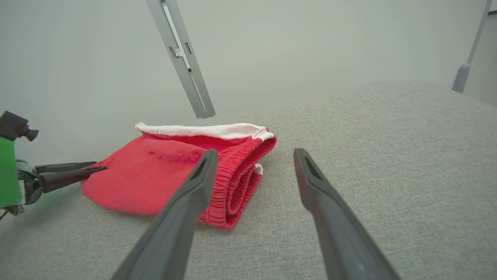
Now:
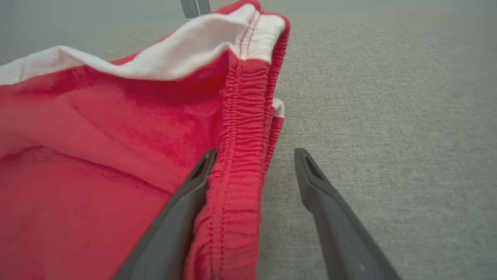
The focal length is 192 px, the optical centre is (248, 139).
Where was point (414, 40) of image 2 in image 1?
[333, 111]
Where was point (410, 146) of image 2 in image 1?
[323, 170]
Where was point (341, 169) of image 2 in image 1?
[286, 187]
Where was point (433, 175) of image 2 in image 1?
[334, 182]
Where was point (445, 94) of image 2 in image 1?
[347, 139]
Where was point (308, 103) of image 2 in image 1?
[269, 158]
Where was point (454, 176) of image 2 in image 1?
[346, 180]
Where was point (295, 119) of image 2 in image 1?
[262, 167]
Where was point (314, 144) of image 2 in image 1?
[272, 178]
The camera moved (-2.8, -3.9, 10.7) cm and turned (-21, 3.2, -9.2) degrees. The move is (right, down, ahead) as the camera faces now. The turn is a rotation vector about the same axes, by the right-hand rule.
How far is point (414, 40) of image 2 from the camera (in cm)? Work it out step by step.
Match in image 1: (333, 111)
Lens distortion: too large to triangulate
Estimated depth ≈ 18.9 cm
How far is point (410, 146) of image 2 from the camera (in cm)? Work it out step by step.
Match in image 1: (323, 170)
Lens distortion: small
Without the rotation = (323, 170) rotated by (21, -3.2, 9.2) degrees = (311, 110)
Parallax in x = 311 - 410 = -99 px
Pixels from centre = 311 - 248 = 63 px
Depth = (focal length * move right - pixels from centre * move ahead) / parallax = (192 * (-2.8) - 63 * 10.7) / (-99) = (-537.6 - 674.1) / (-99) = -1211.7 / (-99) = 12.2 cm
